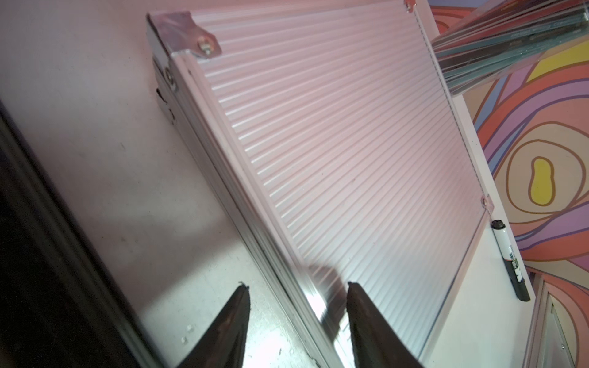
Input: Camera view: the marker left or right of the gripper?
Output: right
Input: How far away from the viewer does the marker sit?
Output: around 340mm
